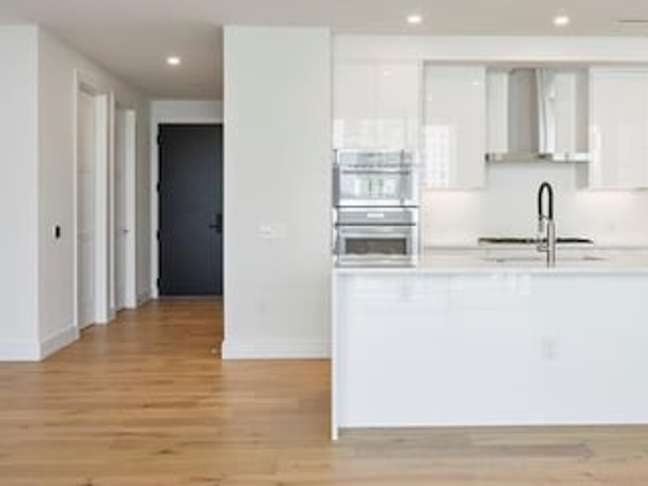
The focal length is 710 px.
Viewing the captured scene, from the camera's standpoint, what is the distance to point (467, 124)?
595cm

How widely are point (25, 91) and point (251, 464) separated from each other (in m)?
3.53

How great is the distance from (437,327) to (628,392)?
1.04 metres

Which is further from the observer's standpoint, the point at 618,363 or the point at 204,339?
the point at 204,339

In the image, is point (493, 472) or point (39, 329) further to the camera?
point (39, 329)

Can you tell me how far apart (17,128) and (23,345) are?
5.36 feet

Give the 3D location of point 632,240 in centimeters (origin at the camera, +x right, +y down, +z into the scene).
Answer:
(280, -3, 636)

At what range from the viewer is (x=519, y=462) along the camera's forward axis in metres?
3.17

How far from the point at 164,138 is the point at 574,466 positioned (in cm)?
690

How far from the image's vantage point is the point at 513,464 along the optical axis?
10.3 ft

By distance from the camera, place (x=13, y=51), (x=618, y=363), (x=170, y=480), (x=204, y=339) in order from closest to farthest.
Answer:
1. (x=170, y=480)
2. (x=618, y=363)
3. (x=13, y=51)
4. (x=204, y=339)

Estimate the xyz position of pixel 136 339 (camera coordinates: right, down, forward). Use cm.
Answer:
(-162, 82, 620)

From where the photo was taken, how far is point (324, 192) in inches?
211

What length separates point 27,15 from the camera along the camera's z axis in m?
4.93

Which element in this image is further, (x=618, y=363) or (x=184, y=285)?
(x=184, y=285)

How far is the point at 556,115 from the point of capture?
6158 millimetres

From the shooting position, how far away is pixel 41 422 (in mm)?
3886

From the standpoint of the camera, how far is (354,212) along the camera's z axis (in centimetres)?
561

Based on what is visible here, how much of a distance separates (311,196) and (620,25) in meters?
2.71

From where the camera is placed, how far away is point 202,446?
136 inches

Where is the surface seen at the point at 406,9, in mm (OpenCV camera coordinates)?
(574, -1620, 4759)

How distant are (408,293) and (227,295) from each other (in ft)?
7.09

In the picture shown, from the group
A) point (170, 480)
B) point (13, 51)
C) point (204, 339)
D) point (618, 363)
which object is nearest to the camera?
point (170, 480)
